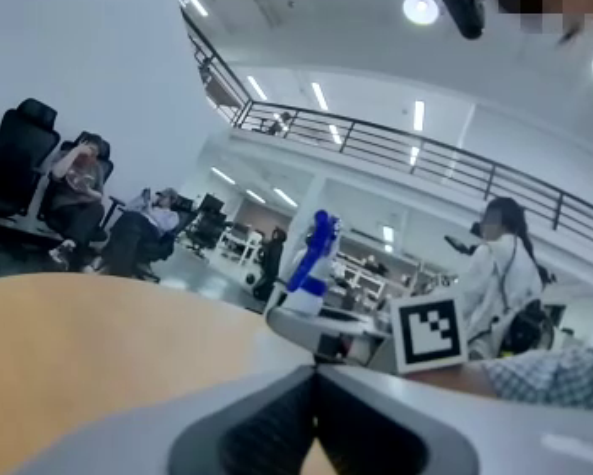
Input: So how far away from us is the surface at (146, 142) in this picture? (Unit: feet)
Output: ~8.2 feet
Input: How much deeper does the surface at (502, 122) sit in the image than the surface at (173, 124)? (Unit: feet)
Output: ~6.7 feet
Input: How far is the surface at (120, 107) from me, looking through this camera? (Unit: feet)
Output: ~6.6 feet
